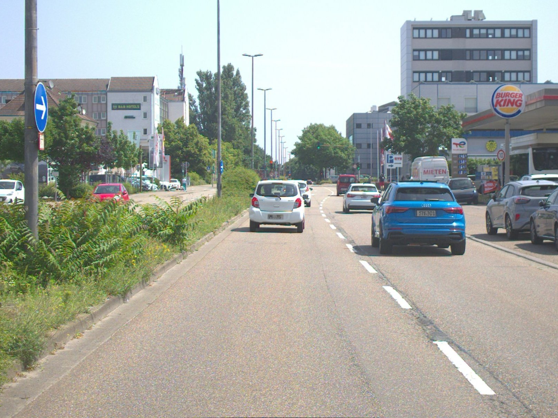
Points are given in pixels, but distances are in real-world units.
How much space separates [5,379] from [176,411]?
1.18 meters

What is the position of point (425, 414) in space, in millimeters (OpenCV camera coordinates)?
(1001, 1395, 8179)

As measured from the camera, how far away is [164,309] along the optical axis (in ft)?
47.6

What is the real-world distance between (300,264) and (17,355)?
1318cm

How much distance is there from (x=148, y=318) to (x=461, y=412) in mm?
6005

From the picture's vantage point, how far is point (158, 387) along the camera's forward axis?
9.05 m

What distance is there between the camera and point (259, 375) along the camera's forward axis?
9.72 metres

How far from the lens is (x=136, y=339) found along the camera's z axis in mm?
11789

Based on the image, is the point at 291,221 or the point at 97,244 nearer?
the point at 97,244

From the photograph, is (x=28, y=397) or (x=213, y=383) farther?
(x=213, y=383)

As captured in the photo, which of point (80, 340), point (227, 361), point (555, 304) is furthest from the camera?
point (555, 304)

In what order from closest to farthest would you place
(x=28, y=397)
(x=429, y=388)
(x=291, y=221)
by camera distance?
(x=28, y=397) < (x=429, y=388) < (x=291, y=221)

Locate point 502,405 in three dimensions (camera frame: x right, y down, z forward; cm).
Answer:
(161, 142, 865)

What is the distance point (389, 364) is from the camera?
10.4 meters

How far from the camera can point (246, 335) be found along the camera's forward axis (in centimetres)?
1221

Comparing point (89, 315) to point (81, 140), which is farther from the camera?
point (81, 140)

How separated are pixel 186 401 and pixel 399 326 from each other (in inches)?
198

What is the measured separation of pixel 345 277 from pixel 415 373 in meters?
9.52

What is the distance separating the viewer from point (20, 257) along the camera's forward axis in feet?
46.3

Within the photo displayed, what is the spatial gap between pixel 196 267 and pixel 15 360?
12.6m

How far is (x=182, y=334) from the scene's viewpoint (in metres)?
12.2

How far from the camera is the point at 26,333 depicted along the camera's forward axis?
9585 mm

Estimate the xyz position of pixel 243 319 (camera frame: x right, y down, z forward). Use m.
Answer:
(-0.41, 1.25, 13.65)
